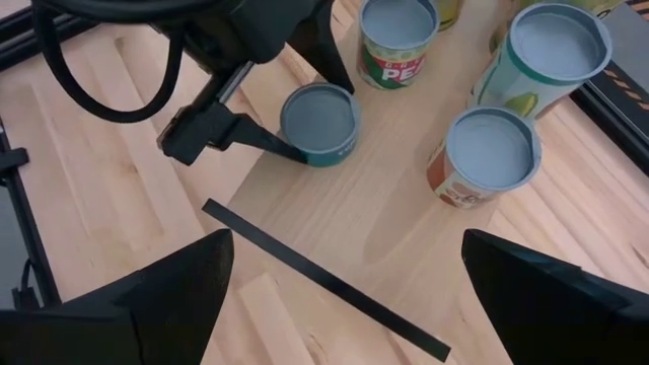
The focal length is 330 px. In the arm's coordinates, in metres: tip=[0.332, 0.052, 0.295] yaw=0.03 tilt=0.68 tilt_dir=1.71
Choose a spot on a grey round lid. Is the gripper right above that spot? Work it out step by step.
Grey round lid: at (319, 123)
Spot straight below the gripper: (352, 270)
Gap right in the image ≈ -0.024 m
Gap up in the image ≈ 0.117 m
Image right, in the arm's axes = (cos(yaw), sin(yaw)) = (cos(0.03), sin(0.03)) = (1.000, 0.030)
Image up, in the arm's axes = (-sin(yaw), cos(yaw)) = (-0.030, 1.000)
Move = gap right · image right + gap up · image up = -0.024 · (1.000, 0.030) + 0.117 · (-0.030, 1.000) = (-0.028, 0.116) m
Goal = tip + move = (0.332, 0.052) + (-0.028, 0.116) = (0.304, 0.168) m
Distance to move = √((-0.028)² + 0.116²) = 0.119 m
Lined up (within 0.02 m)? 0.119 ≥ 0.02, so no
